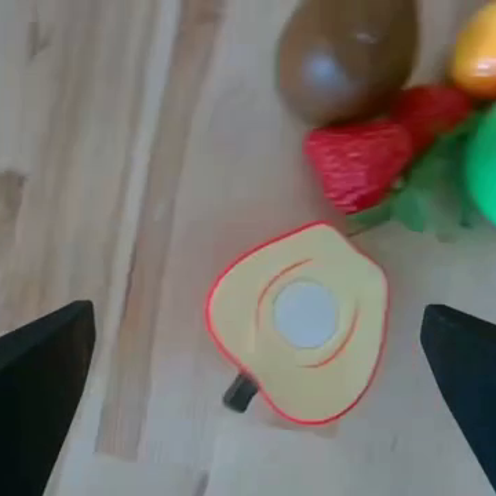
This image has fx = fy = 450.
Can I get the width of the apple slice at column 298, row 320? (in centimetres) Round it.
About 6 centimetres, judging by the image.
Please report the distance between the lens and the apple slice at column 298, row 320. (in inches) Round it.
5 inches, roughly.
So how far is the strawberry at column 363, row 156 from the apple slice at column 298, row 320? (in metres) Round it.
Looks like 0.05 metres.
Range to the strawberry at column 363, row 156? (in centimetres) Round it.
Depth: 14 centimetres.
